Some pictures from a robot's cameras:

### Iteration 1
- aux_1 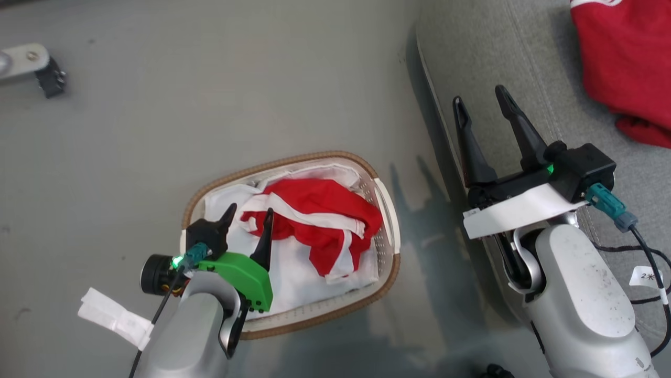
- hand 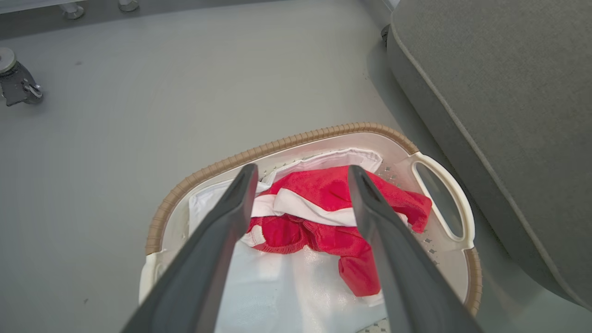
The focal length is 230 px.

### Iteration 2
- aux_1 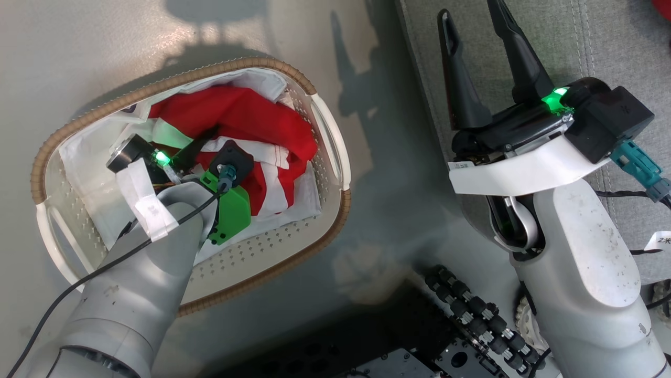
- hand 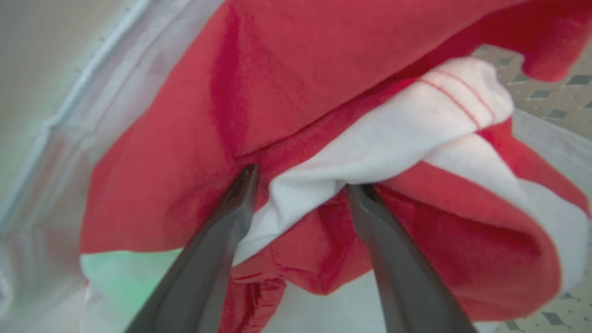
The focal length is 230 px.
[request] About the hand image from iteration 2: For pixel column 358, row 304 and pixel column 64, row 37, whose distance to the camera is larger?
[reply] Pixel column 64, row 37.
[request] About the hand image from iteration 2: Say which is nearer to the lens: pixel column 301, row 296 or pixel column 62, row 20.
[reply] Pixel column 301, row 296.
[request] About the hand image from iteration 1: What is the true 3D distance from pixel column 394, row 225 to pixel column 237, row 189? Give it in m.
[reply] 0.064 m.
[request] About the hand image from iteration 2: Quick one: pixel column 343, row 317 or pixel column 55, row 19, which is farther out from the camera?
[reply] Pixel column 55, row 19.
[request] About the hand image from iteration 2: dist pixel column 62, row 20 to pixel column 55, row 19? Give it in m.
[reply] 0.007 m.
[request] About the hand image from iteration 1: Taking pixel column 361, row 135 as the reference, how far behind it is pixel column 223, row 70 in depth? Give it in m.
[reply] 0.167 m.
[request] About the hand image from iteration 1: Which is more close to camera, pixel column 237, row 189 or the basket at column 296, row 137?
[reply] Pixel column 237, row 189.
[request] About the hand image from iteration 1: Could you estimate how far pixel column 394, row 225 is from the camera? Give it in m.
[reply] 0.079 m.
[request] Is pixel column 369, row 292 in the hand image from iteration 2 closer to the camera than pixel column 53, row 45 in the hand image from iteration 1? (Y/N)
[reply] Y.
